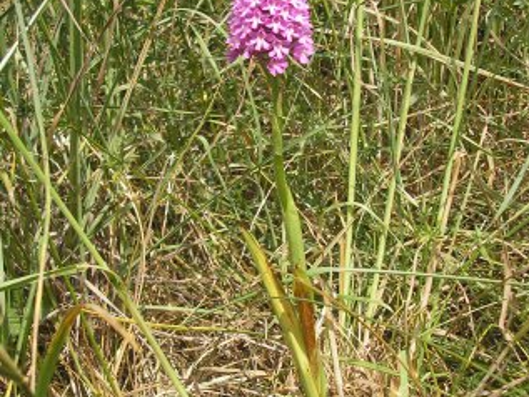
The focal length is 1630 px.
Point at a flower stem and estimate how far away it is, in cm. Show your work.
Pixel: (284, 185)
Endpoints: (272, 79), (297, 272)
Size in pixels = √((297 - 272)² + (272 - 79)²) = 195 px
Physical size ≈ 8.2 cm
Depth = focal length × physical size / size in pixels = 1630 × 8.2 / 195 = 68.5 cm
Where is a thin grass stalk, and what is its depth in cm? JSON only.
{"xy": [473, 22], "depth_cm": 79.0}
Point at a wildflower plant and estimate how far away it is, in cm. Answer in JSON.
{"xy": [274, 49], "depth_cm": 69.6}
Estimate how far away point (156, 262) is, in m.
0.86
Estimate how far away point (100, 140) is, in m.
0.85
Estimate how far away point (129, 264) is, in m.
0.83
